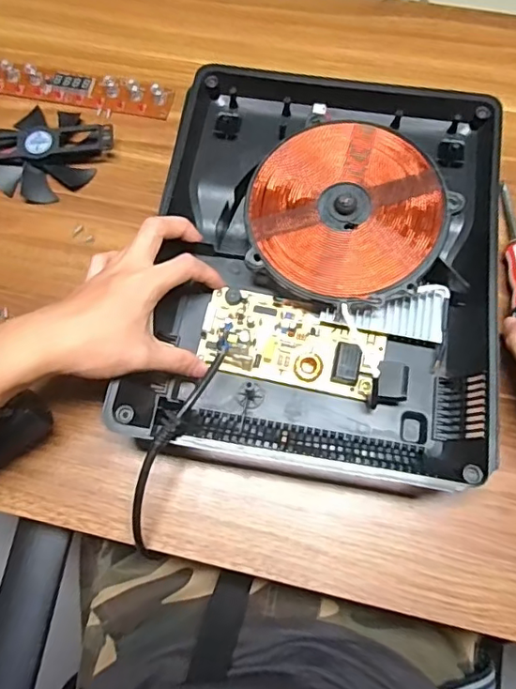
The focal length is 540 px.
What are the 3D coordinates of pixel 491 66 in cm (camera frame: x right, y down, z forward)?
(24.4, -29.2, 56.0)

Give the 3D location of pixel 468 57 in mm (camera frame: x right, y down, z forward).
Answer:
(222, -302, 562)

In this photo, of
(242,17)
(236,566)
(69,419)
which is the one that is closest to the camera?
(236,566)

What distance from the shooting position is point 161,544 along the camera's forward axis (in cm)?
41.1

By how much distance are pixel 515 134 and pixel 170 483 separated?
0.462 m

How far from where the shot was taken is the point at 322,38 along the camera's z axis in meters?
0.571

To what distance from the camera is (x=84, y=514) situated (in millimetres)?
422

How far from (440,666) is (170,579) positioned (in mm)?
267

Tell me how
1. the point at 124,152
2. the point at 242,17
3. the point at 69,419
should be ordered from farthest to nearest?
the point at 242,17, the point at 124,152, the point at 69,419

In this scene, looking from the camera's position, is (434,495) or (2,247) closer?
(434,495)

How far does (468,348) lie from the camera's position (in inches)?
17.10

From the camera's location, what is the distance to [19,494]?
1.398 ft

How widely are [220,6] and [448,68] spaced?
0.844 ft

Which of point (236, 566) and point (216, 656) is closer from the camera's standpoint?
point (236, 566)

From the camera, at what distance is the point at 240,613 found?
1.599 ft

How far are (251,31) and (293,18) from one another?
1.88 inches

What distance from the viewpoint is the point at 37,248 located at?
19.43 inches

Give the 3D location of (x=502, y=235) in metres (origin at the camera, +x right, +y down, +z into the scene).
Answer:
(0.220, -0.099, 0.489)

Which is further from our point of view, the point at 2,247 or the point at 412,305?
the point at 2,247

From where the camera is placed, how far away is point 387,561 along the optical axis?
0.407 m

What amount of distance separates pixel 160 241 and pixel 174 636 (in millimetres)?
365

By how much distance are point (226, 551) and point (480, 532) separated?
0.621ft

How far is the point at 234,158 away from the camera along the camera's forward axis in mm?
483
